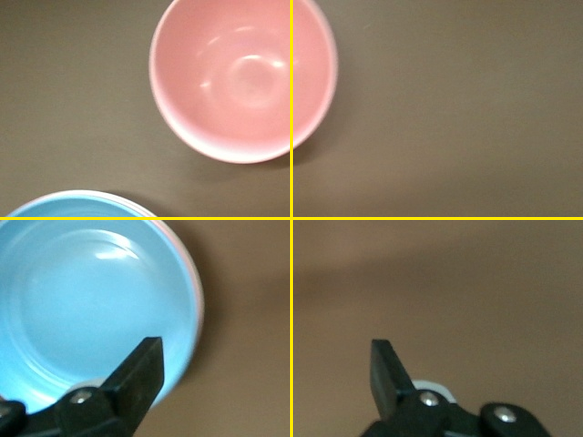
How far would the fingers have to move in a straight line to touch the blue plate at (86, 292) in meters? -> 0.245 m
